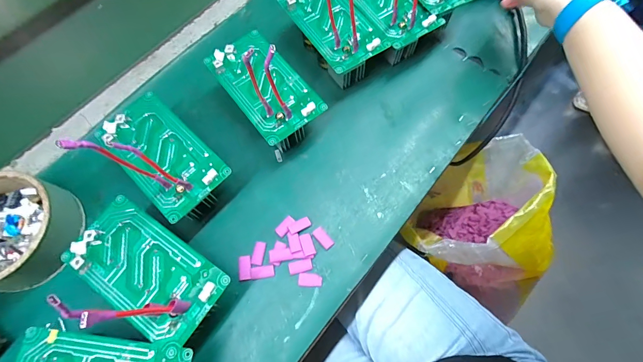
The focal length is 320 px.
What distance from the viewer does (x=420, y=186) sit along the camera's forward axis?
370 mm

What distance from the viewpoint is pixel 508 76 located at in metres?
0.422

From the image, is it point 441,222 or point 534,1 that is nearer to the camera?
point 534,1

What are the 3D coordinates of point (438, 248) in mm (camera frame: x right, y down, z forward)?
(202, 117, 546)

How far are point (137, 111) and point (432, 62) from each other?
15.28 inches

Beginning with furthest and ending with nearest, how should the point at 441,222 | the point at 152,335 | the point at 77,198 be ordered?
the point at 441,222, the point at 77,198, the point at 152,335

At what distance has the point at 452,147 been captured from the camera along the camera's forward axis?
0.388 metres

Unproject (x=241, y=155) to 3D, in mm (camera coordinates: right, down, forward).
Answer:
(-101, -32, 400)

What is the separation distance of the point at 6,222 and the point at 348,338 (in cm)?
46.1

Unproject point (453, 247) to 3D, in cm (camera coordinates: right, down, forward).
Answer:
(22.3, 11.4, 53.5)

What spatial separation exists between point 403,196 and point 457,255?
0.259 m

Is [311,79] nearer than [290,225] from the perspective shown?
No

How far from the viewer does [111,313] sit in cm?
20.6

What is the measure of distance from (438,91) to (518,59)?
122 millimetres

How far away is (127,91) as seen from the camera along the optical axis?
441 millimetres

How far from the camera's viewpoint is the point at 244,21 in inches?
19.12

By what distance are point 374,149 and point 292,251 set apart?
160 mm

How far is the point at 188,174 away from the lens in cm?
33.3

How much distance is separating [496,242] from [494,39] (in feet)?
1.003

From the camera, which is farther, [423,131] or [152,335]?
[423,131]

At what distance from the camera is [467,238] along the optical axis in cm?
86.0

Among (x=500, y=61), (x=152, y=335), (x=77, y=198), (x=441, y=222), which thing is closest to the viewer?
(x=152, y=335)

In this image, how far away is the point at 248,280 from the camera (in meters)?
0.340
